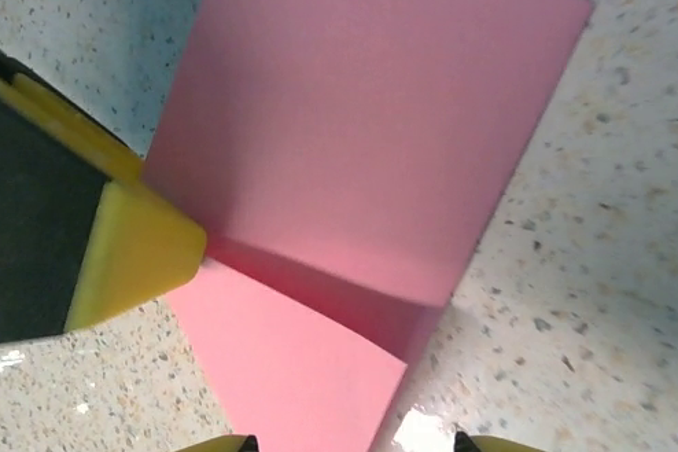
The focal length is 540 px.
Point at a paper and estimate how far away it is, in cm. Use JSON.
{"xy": [369, 70], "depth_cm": 15.1}
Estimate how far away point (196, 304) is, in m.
0.169
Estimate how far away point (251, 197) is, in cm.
15.9
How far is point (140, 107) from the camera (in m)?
0.204
